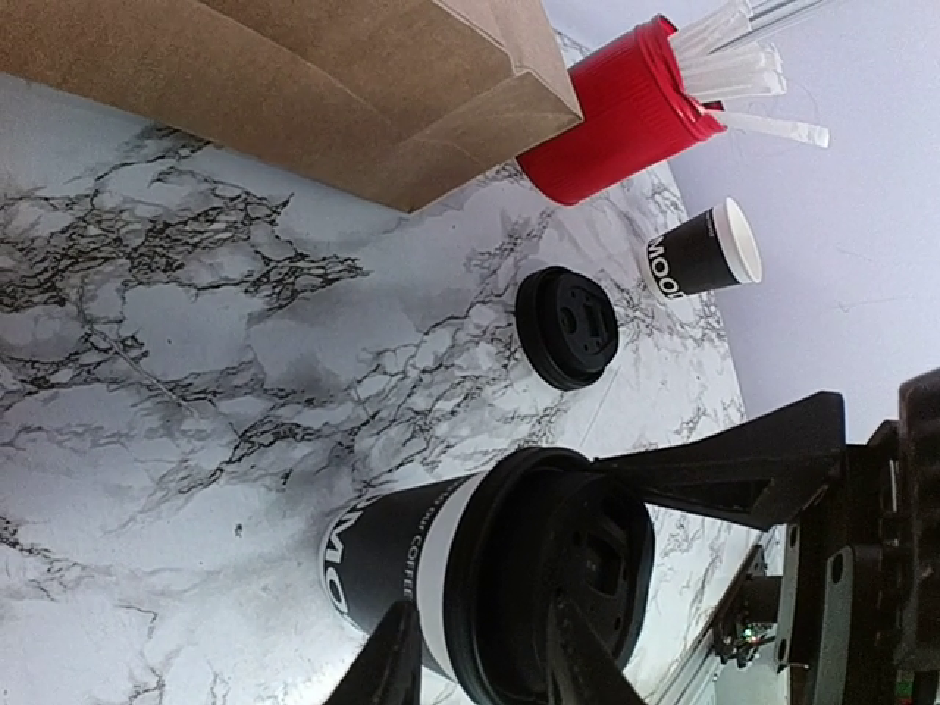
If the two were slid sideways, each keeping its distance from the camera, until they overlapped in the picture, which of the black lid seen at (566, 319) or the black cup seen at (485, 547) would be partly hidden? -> the black lid
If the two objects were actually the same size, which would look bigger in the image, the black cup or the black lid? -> the black cup
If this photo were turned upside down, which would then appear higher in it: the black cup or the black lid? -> the black cup
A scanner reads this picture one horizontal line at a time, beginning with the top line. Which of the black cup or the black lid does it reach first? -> the black lid
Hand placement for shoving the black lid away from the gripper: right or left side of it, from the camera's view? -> left
